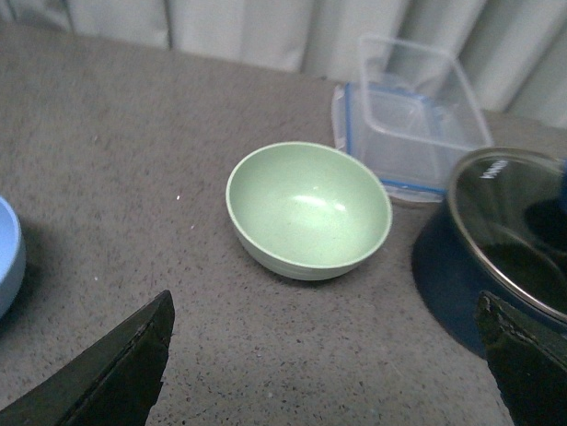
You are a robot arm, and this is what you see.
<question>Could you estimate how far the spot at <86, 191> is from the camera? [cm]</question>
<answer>35.3 centimeters</answer>
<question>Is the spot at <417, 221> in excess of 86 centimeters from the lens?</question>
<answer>no</answer>
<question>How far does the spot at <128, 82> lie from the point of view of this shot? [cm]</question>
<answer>48.7 centimeters</answer>
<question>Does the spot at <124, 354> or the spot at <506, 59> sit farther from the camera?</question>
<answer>the spot at <506, 59></answer>
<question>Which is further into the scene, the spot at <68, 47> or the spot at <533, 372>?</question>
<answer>the spot at <68, 47></answer>
